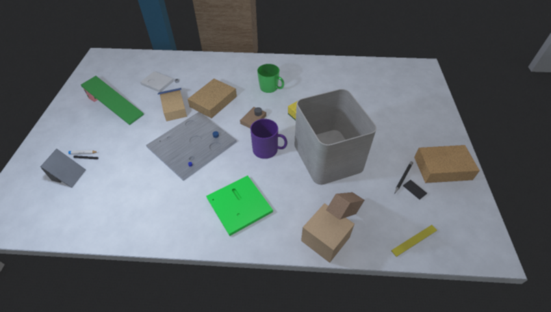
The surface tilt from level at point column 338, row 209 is 43°.
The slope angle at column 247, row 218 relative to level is 0°.
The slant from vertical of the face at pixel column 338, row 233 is 90°.
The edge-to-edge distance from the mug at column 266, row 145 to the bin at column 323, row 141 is 3.4 centimetres.
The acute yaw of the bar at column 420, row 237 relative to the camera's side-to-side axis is 30°.
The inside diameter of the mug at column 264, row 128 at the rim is 8.0 centimetres.
